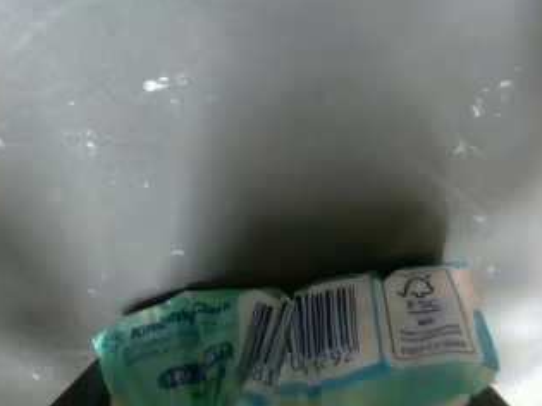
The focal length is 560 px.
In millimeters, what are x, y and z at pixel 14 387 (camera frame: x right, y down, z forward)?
(-47, 34, 105)

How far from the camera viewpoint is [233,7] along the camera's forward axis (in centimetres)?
6.3

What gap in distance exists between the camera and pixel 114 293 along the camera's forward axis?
9.1 cm

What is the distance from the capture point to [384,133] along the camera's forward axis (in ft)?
0.247

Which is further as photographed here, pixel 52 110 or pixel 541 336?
pixel 541 336

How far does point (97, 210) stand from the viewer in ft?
0.262

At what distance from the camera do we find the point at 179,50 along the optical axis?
6.6cm

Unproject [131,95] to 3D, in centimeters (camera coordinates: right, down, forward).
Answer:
(-1.7, -1.3, 6.9)

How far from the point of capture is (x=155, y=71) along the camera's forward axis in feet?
0.220

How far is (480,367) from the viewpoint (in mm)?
70

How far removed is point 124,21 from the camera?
0.206 ft

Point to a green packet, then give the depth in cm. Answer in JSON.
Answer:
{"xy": [298, 348], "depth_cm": 7.5}

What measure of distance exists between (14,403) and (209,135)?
0.233 feet

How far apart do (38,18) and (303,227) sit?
0.046 metres

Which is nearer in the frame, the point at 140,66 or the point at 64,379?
the point at 140,66

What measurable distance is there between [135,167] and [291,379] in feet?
0.113

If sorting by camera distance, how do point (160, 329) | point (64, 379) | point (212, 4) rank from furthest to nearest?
point (64, 379) → point (160, 329) → point (212, 4)

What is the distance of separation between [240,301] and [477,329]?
0.033 metres
